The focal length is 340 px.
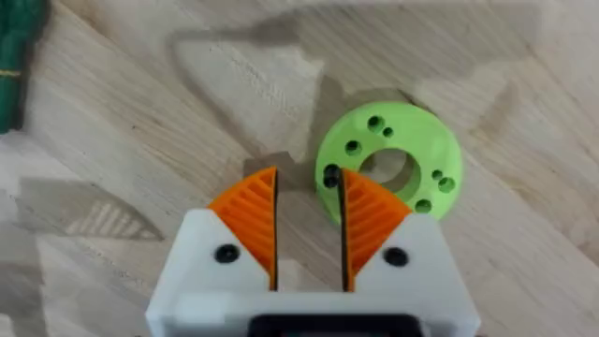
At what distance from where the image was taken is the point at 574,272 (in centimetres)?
24.5

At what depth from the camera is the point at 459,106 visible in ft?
0.70

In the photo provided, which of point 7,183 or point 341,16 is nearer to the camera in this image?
point 341,16

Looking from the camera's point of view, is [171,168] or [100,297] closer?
[171,168]

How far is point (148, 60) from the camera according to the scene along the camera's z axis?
0.698 feet

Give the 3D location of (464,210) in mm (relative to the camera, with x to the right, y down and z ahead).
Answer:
(110, 32, 234)

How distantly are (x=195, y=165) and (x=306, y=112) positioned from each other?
8.4 cm

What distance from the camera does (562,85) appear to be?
20.8 cm

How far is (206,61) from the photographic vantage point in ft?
0.69

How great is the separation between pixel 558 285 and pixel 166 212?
0.29m

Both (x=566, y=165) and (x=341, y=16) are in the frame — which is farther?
(x=566, y=165)

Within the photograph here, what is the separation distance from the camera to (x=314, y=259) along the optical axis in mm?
250

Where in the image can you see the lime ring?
(390,170)

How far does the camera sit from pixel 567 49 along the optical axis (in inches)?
7.94

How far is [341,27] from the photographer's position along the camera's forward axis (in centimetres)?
20.3

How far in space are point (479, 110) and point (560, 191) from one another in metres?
0.08

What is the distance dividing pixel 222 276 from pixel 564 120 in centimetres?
22.3

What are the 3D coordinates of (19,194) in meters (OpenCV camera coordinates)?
(-0.204, 0.022, 0.244)
